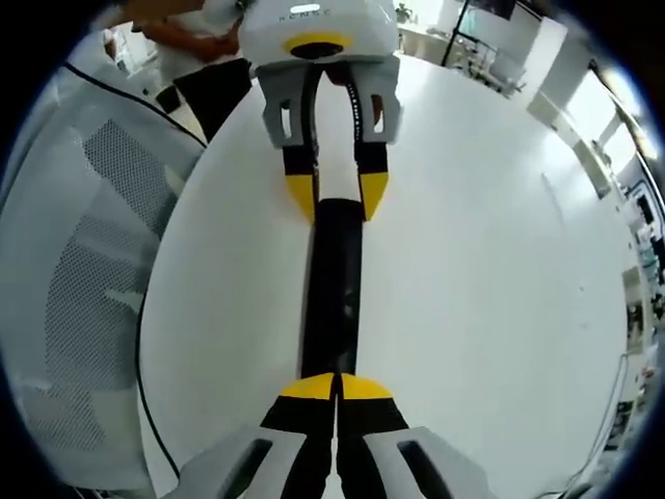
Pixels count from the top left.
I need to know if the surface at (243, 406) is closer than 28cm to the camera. yes
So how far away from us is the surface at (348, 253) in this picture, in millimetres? Close to 165mm.
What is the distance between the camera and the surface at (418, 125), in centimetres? About 25.3cm from the camera.
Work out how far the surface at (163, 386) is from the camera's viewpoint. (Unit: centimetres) The camera is 13.4cm from the surface at (163, 386).
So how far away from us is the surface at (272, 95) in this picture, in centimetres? Approximately 11.4cm.
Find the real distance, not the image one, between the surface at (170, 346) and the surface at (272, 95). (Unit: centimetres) I get 22.0cm.
